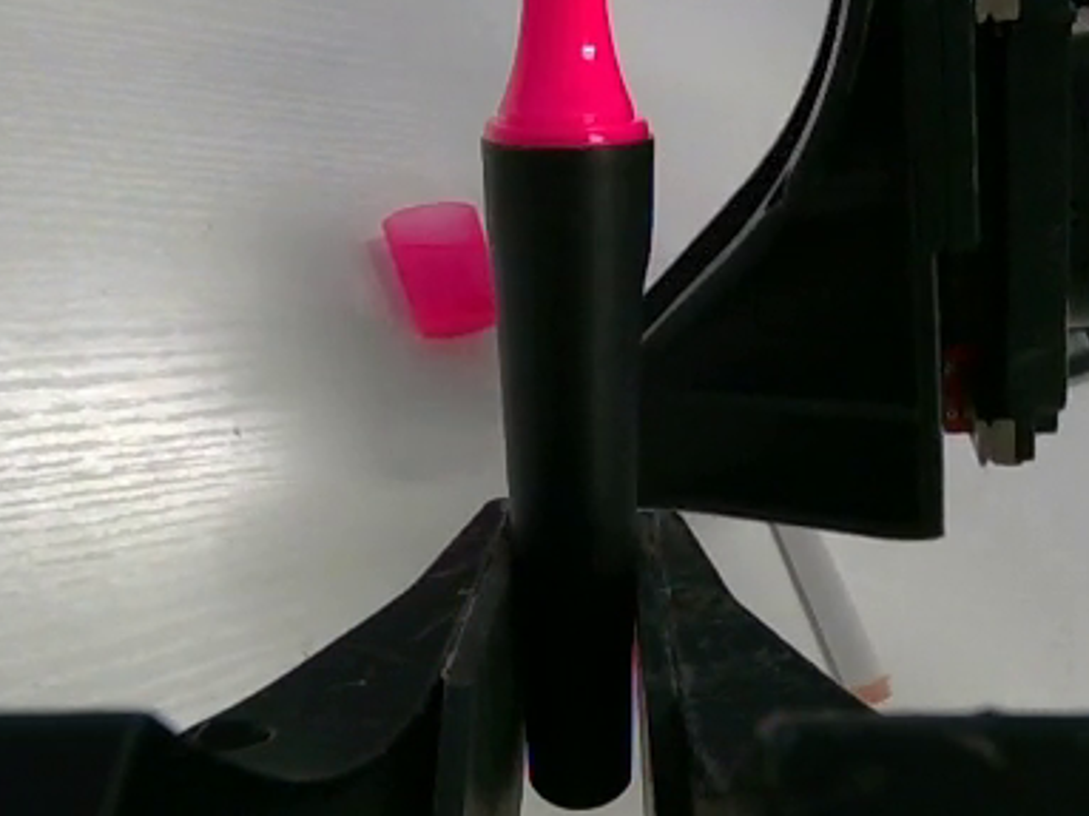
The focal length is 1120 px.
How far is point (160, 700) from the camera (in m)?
0.209
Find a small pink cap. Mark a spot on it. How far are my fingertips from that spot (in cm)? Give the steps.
Where the fingertips would meet: pixel (583, 527), depth ≈ 14.9 cm
Small pink cap: pixel (433, 240), depth ≈ 27.0 cm
Ahead = object depth - fingertip depth = 27.0 - 14.9 = 12.1 cm
Right of the fingertips ≈ -4.1 cm
Down from the fingertips ≈ -5.6 cm
Total distance = √(ahead² + right² + down²) = √(12.1² + (-4.1)² + (-5.6)²) = 13.9 cm
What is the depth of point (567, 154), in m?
0.102
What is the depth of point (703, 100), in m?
0.379
